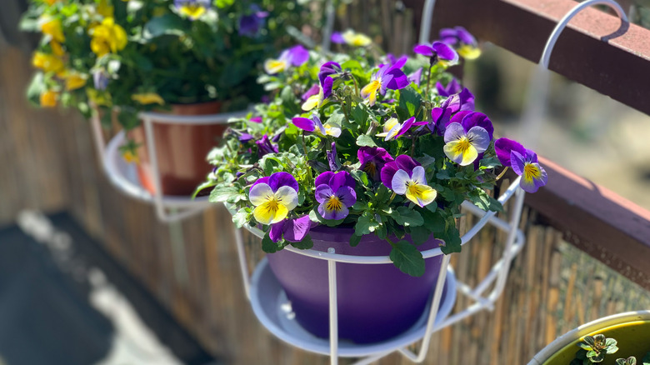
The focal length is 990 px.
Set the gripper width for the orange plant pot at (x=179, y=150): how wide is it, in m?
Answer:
0.116m
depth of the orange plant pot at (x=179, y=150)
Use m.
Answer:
1.025m
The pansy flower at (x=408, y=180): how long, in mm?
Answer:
42mm
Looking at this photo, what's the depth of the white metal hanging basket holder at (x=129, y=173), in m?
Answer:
1.131m
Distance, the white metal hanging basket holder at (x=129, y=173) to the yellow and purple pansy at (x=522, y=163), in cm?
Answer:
55.4cm
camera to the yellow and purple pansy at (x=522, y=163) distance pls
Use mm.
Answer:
715mm
